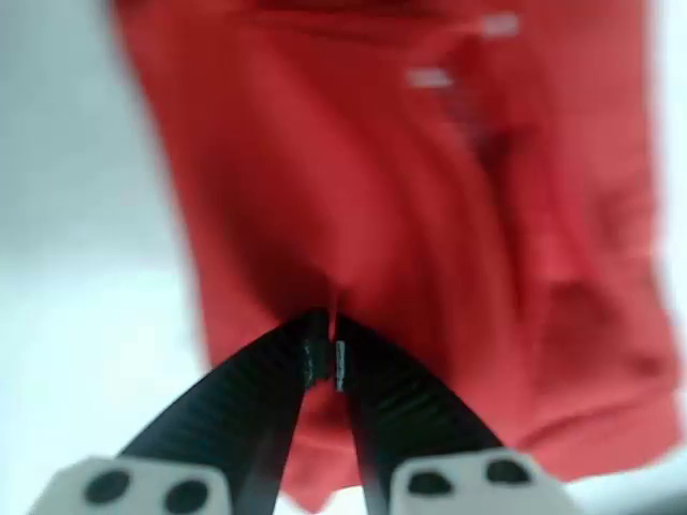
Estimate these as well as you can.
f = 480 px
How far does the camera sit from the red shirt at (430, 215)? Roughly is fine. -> ~118 millimetres
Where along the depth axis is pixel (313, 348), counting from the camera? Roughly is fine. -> ~119 millimetres
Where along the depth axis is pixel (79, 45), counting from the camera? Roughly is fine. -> ~110 millimetres
